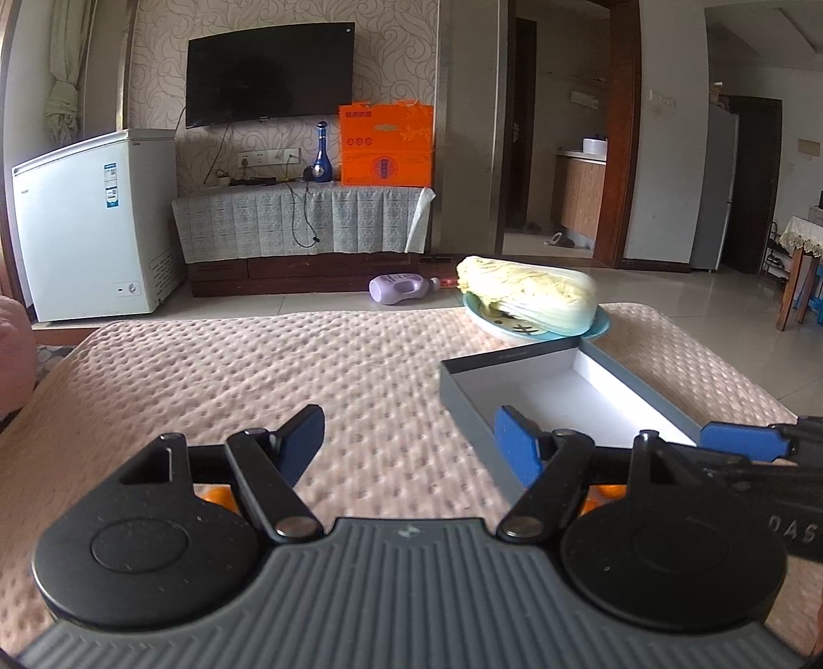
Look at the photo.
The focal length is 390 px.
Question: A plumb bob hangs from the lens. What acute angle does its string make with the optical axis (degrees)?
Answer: 62 degrees.

